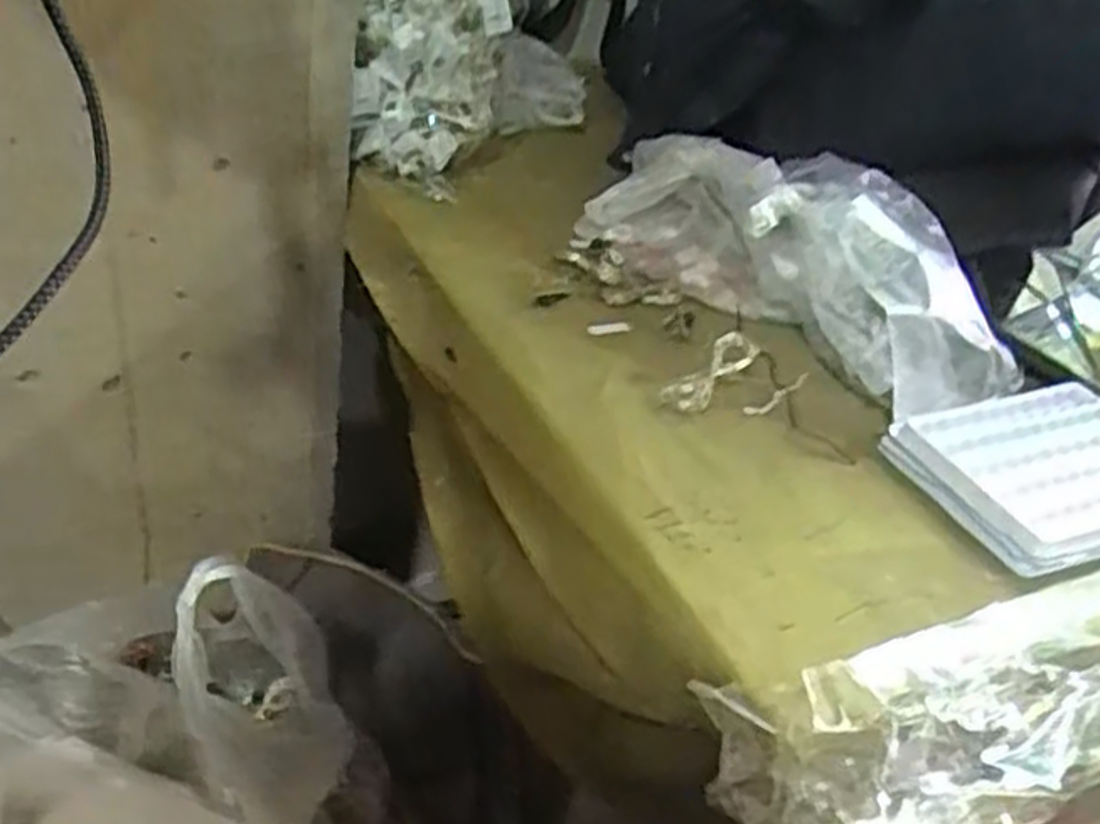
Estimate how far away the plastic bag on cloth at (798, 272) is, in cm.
57.9
